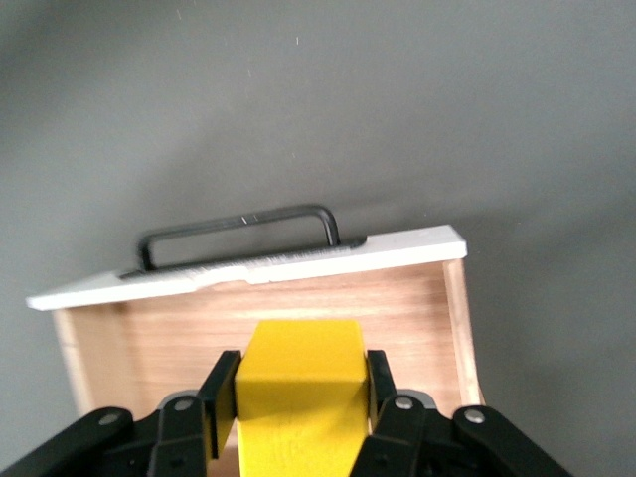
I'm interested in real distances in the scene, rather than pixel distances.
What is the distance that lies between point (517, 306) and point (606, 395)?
135 millimetres

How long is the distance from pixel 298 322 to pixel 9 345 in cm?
54.6

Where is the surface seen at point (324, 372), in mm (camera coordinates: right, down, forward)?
(1, 47, 138)

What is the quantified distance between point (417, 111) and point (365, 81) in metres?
0.059

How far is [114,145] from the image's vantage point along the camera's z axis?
0.432 meters

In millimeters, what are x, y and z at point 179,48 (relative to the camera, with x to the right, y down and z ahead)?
(-147, -200, 398)

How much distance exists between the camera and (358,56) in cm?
37.3

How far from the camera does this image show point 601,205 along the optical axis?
0.365 meters

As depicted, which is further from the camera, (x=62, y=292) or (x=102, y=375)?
(x=102, y=375)

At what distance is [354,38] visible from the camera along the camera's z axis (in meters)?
0.370

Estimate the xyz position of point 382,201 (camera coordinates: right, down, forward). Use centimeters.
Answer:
(6.4, -4.0, 39.8)

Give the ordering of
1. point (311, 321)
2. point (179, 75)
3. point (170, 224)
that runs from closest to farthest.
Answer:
1. point (311, 321)
2. point (179, 75)
3. point (170, 224)

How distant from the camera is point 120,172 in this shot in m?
0.438

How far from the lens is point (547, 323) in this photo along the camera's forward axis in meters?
0.396

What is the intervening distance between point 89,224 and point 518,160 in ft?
1.574

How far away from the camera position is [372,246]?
26.9 cm

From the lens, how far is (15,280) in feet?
1.615

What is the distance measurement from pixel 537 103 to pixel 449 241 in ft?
0.714

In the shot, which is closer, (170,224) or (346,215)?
(346,215)

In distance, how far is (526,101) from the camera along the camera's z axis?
14.09 inches

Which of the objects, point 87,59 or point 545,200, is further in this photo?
point 87,59

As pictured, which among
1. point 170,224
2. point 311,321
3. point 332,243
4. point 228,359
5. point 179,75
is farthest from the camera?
point 170,224

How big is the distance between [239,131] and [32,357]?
422 mm
